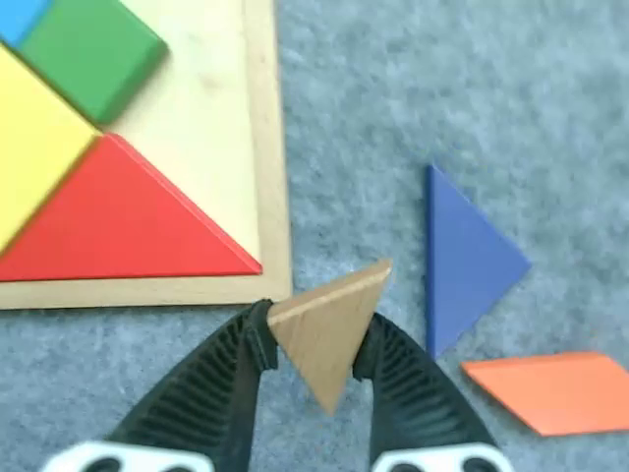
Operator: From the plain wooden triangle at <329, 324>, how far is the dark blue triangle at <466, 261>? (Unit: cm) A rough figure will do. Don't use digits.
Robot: Seven centimetres
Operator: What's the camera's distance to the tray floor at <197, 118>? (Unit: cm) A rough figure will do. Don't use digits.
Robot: Sixteen centimetres
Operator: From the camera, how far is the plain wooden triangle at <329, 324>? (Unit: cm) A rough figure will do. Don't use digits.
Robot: Eleven centimetres
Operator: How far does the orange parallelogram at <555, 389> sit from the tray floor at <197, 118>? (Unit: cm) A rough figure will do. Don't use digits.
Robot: Sixteen centimetres
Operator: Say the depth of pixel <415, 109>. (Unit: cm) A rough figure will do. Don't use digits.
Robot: Sixteen centimetres
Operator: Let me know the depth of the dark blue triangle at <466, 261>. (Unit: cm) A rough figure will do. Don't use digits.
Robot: Fifteen centimetres
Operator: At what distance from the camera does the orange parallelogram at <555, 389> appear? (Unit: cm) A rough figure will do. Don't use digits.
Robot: Sixteen centimetres
